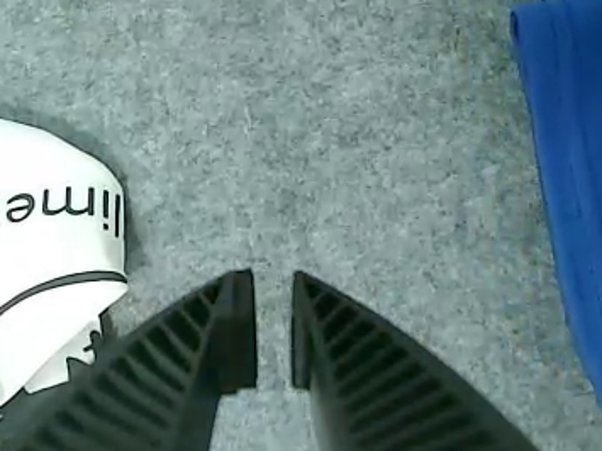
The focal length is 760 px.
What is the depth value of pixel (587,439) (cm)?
28.2
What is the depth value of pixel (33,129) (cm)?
31.0
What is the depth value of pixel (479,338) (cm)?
28.9
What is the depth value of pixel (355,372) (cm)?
10.9
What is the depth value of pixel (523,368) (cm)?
28.6
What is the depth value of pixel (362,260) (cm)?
29.6
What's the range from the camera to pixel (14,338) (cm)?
28.4
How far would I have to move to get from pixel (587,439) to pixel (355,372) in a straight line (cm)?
20.5
